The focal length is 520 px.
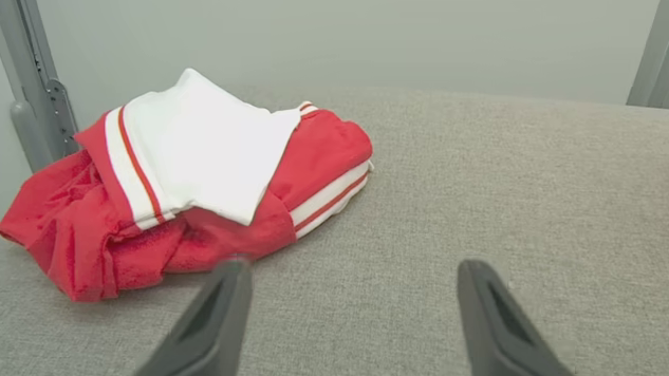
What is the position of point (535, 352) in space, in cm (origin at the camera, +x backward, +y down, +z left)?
(-7.7, 2.5, -3.1)

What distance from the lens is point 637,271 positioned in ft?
0.920

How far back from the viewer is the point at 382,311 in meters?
0.260

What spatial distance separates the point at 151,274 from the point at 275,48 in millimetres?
663

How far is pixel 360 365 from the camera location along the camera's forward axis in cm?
23.5

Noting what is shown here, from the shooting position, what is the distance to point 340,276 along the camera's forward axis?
11.05 inches

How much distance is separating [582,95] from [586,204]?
1.834 feet

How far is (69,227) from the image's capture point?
25.7 centimetres

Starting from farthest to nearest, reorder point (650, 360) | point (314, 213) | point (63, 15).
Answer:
point (63, 15) → point (314, 213) → point (650, 360)

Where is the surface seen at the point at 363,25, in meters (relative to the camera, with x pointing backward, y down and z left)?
(-0.825, -0.248, -0.045)

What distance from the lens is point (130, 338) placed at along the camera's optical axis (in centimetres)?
25.0

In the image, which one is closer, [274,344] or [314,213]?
[274,344]

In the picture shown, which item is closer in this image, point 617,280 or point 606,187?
point 617,280

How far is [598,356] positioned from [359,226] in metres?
0.148

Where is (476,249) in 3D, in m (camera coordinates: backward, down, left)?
(-0.297, 0.036, -0.083)

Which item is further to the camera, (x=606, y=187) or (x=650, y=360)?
(x=606, y=187)

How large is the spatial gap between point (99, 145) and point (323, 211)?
5.31 inches

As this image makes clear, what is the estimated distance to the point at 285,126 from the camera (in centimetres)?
34.4

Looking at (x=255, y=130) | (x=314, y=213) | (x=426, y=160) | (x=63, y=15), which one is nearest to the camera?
(x=314, y=213)

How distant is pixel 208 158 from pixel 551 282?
0.657 feet

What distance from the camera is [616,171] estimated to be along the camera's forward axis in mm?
372

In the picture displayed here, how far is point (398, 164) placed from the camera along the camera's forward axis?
382mm

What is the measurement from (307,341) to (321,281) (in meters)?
0.041
